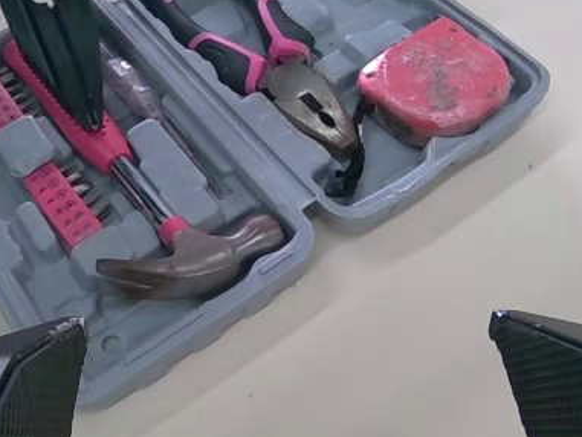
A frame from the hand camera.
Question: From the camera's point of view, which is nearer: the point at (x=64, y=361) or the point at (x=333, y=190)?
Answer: The point at (x=64, y=361).

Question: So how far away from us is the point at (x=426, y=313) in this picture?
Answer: 24.5 cm.

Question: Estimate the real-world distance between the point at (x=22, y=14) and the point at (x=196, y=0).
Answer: 10.9 cm.

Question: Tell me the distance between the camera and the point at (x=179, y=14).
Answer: 31.4 cm.

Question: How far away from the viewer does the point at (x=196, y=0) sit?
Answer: 33.3 cm.

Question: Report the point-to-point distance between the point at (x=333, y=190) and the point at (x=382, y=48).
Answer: 8.2 cm.

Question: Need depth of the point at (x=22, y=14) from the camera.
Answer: 24.7 cm.

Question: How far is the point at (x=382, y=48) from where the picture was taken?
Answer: 29.8 cm.

